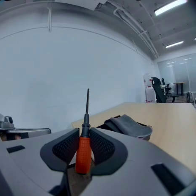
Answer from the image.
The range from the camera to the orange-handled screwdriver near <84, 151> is 92 millimetres.
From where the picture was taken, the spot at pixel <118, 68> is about 1083 millimetres away.
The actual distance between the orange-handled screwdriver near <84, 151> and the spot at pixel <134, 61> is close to 2026 millimetres.
